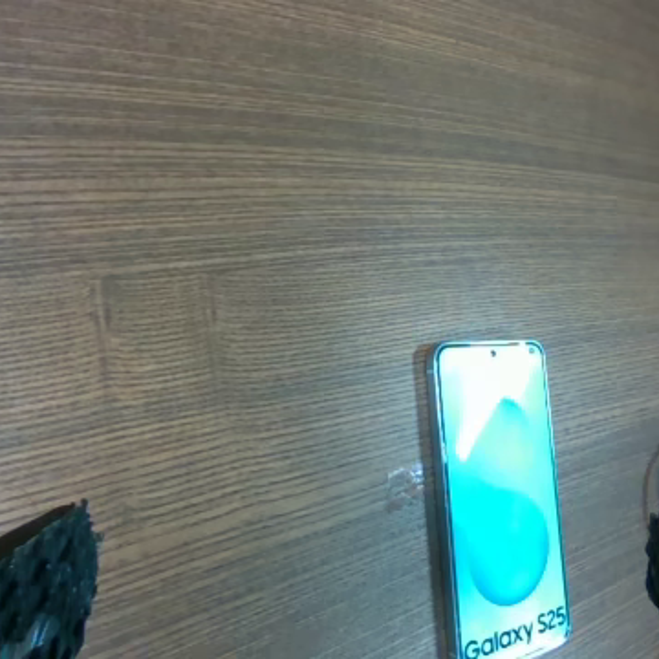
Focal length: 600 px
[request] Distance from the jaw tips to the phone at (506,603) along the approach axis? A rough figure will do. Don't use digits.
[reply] eleven centimetres
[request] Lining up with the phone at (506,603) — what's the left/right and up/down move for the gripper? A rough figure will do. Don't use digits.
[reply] six centimetres to the right / fifteen centimetres down
